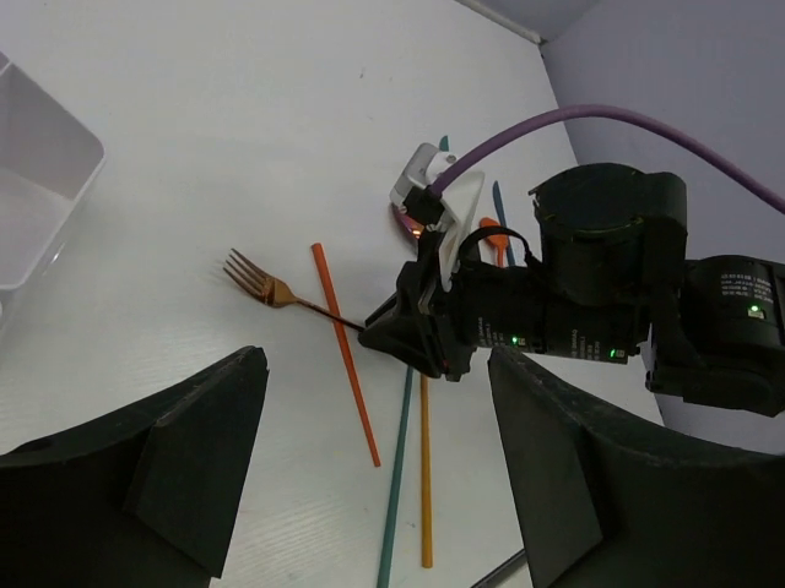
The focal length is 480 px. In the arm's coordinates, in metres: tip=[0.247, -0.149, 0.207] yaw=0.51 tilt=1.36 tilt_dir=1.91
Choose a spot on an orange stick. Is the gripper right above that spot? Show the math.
Orange stick: at (320, 257)
Where the gripper would land: (180, 431)
Offset right in the image ≈ 0.085 m
Offset up in the image ≈ 0.148 m
Image right, in the arm's axes = (cos(yaw), sin(yaw)) = (cos(0.51), sin(0.51)) = (0.873, 0.488)
Image up, in the arm's axes = (-sin(yaw), cos(yaw)) = (-0.488, 0.873)
Move = offset right · image right + offset up · image up = 0.085 · (0.873, 0.488) + 0.148 · (-0.488, 0.873) = (0.002, 0.171) m
Target = tip + move = (0.247, -0.149) + (0.002, 0.171) = (0.249, 0.022) m
Length of the move = √(0.002² + 0.171²) = 0.171 m
Lined up (within 0.02 m)? 0.171 ≥ 0.02, so no
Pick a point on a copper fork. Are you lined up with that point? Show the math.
Copper fork: at (271, 290)
Where the gripper would land: (180, 431)
Offset right in the image ≈ 0.046 m
Offset up in the image ≈ 0.106 m
Image right, in the arm's axes = (cos(yaw), sin(yaw)) = (cos(0.51), sin(0.51)) = (0.873, 0.488)
Image up, in the arm's axes = (-sin(yaw), cos(yaw)) = (-0.488, 0.873)
Move = offset right · image right + offset up · image up = 0.046 · (0.873, 0.488) + 0.106 · (-0.488, 0.873) = (-0.012, 0.115) m
Target = tip + move = (0.247, -0.149) + (-0.012, 0.115) = (0.235, -0.034) m
Length of the move = √((-0.012)² + 0.115²) = 0.116 m
Lined up (within 0.02 m)? 0.116 ≥ 0.02, so no
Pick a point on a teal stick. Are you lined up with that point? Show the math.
Teal stick: at (388, 544)
Where the gripper would land: (180, 431)
Offset right in the image ≈ 0.166 m
Offset up in the image ≈ -0.069 m
Image right, in the arm's axes = (cos(yaw), sin(yaw)) = (cos(0.51), sin(0.51)) = (0.873, 0.488)
Image up, in the arm's axes = (-sin(yaw), cos(yaw)) = (-0.488, 0.873)
Move = offset right · image right + offset up · image up = 0.166 · (0.873, 0.488) + (-0.069) · (-0.488, 0.873) = (0.179, 0.021) m
Target = tip + move = (0.247, -0.149) + (0.179, 0.021) = (0.426, -0.128) m
Length of the move = √(0.179² + 0.021²) = 0.180 m
Lined up (within 0.02 m)? 0.180 ≥ 0.02, so no
